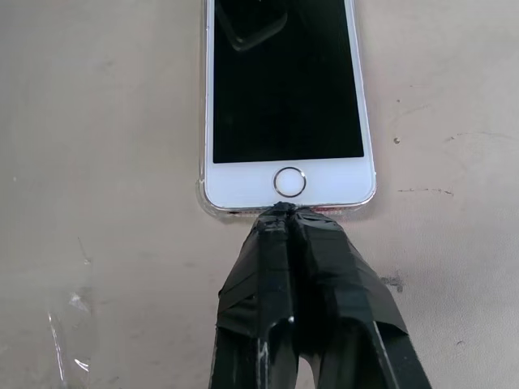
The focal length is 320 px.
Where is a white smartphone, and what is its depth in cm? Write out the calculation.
Pixel: (287, 138)
Opposite edges: (205, 105), (365, 105)
Span in the image = 365 - 205 = 160 px
Real span ~ 6.1 cm
Depth = focal length * real span / span in the image = 320 * 6.1 / 160 = 12.2 cm
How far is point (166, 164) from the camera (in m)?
0.124
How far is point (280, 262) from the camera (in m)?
0.065
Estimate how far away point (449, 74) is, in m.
0.127
